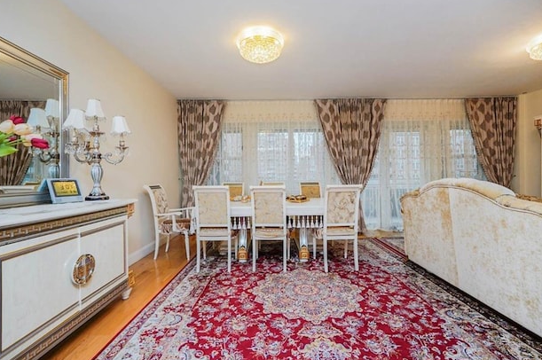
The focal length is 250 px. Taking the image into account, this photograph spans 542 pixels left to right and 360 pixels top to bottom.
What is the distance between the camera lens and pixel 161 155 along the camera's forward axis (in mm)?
4070

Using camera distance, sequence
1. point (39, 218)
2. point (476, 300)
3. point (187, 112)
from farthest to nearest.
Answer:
point (187, 112) → point (476, 300) → point (39, 218)

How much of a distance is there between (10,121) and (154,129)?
2597 millimetres

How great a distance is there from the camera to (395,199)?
190 inches

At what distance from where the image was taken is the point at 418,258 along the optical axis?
108 inches

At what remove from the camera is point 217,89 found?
414 cm

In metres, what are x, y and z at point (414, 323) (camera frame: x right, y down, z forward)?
(1.04, 1.03, 1.83)

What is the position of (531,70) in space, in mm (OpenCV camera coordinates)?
(3698, -1555, 3548)

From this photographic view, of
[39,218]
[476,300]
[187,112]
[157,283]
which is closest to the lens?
[39,218]

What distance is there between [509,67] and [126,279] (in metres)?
5.24

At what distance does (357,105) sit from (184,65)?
10.3 feet

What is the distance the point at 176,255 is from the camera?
11.3ft

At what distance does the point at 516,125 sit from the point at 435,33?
11.9 ft

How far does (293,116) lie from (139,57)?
2.71 metres

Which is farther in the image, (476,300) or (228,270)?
(228,270)

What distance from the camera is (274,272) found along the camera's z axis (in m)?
2.83

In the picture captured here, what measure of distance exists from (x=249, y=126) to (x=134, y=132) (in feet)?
6.96

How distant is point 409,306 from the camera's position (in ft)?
6.75

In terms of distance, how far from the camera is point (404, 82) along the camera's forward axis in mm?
3957

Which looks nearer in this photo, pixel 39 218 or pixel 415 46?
pixel 39 218

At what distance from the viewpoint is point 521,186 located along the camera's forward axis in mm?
4735

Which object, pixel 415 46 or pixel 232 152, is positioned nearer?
pixel 415 46

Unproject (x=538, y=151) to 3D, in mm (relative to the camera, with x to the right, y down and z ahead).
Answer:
(4786, -519, 4501)
